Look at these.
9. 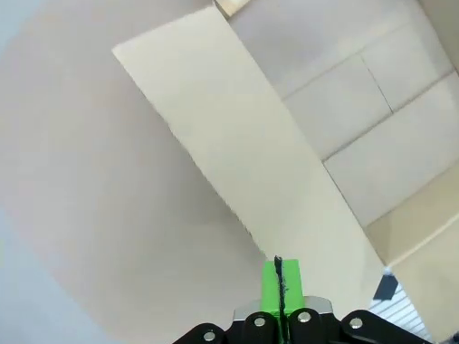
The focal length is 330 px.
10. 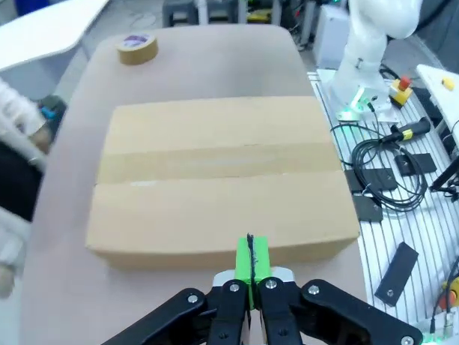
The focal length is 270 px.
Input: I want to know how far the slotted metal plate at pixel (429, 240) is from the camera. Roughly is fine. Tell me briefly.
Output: 0.54 m from the camera.
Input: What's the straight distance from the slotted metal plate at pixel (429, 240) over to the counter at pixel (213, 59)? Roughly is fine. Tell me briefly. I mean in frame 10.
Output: It's about 0.73 m.
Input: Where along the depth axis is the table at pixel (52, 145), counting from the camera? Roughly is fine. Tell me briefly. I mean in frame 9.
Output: 0.45 m or so.
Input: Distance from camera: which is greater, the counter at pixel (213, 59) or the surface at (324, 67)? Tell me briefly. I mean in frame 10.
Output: The surface at (324, 67) is the more distant one.
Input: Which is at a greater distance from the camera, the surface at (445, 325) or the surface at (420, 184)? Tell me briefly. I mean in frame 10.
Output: The surface at (420, 184), I'd say.
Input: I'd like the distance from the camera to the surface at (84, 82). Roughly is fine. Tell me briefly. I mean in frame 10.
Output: It's roughly 0.62 m from the lens.
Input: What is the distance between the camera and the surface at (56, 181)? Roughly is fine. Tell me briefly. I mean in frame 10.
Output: About 0.46 m from the camera.
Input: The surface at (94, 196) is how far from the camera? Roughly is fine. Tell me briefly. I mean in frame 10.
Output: 0.34 m.
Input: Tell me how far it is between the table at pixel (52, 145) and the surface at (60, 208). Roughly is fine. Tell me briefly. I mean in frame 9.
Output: Straight line: 0.10 m.
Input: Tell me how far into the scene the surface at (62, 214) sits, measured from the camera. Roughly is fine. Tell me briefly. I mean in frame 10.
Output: It's 0.43 m away.
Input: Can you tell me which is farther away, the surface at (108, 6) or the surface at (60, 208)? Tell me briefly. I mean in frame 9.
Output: That's the surface at (60, 208).
